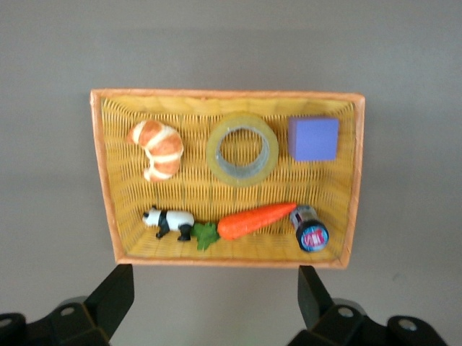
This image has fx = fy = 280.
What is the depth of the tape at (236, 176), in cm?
42.4
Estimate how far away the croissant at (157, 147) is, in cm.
42.5
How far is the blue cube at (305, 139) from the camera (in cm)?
41.1
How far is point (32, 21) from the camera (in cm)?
42.5
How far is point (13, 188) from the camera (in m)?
0.499
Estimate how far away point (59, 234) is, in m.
0.524
